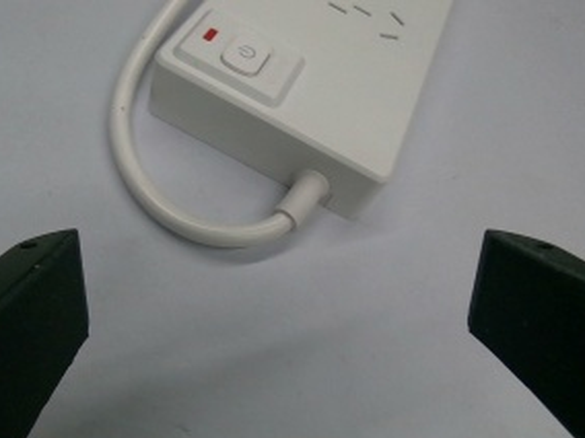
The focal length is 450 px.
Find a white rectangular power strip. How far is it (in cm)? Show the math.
Position in the image: (289, 77)
Edge pixels: (178, 31), (410, 112)
Size in the image = √((410 - 178)² + (112 - 31)²) = 246 px
Physical size ≈ 8.6 cm
Distance = focal length × physical size / size in the image = 450 × 8.6 / 246 = 15.7 cm
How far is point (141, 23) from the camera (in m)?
0.179
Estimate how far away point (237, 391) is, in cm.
12.8
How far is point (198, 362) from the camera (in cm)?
12.9
